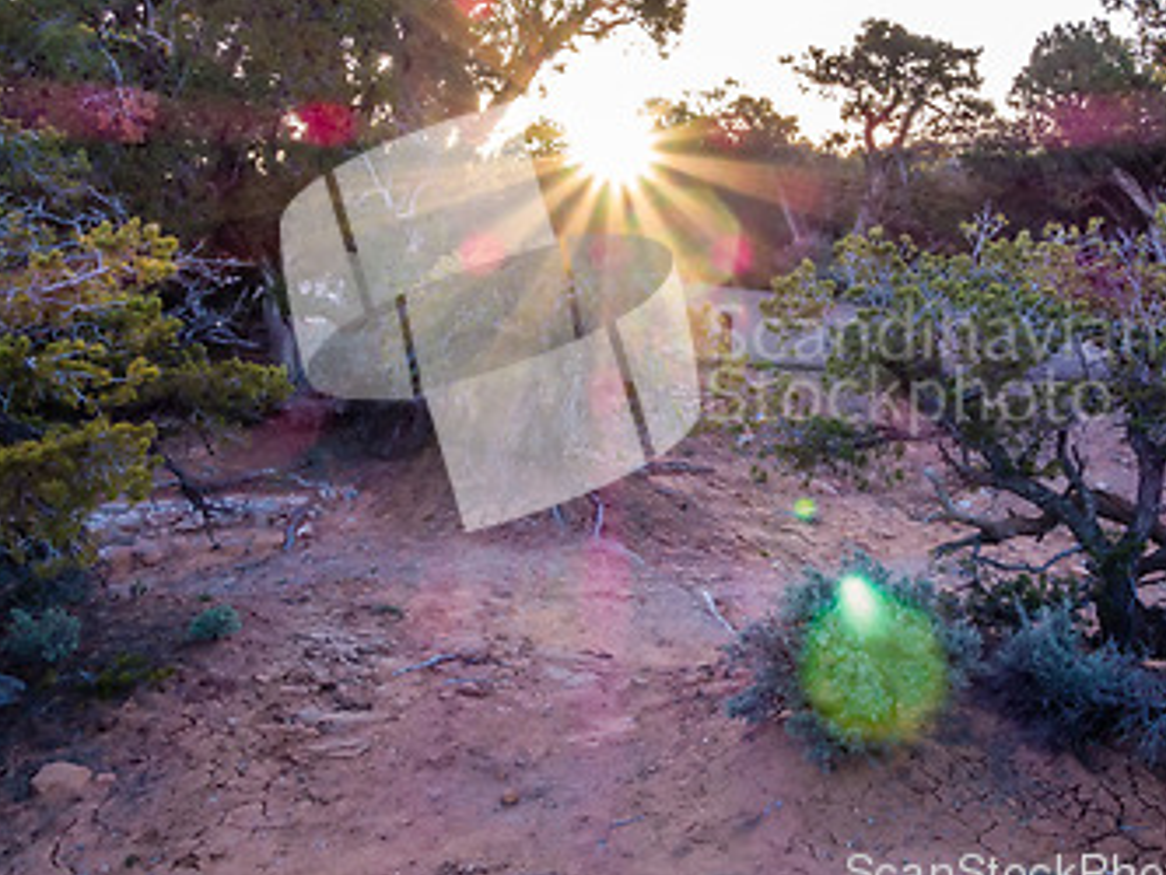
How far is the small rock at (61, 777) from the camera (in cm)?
468.0
